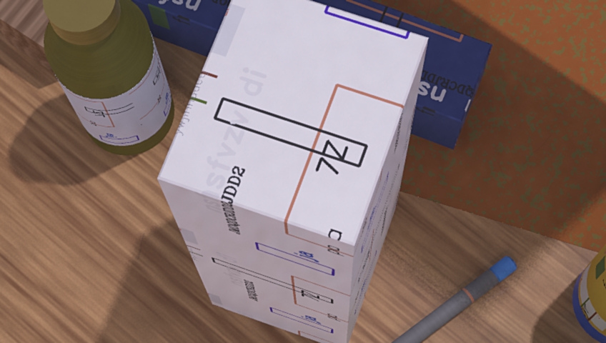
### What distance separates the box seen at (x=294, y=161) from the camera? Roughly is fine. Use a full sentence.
The depth at the box seen at (x=294, y=161) is 395 mm.

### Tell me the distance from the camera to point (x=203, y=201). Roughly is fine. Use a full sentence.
Point (x=203, y=201) appears at a camera distance of 402 mm.

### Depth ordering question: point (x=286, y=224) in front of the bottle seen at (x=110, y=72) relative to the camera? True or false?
true

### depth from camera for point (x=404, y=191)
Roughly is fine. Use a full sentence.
Relative to the camera, point (x=404, y=191) sits at a depth of 601 mm.

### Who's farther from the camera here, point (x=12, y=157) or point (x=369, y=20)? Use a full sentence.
Of point (x=12, y=157) and point (x=369, y=20), the one with the larger depth is point (x=12, y=157).

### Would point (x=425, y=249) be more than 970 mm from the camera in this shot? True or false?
false

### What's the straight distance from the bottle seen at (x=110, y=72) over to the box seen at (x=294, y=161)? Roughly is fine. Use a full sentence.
The straight-line distance between the bottle seen at (x=110, y=72) and the box seen at (x=294, y=161) is 153 mm.

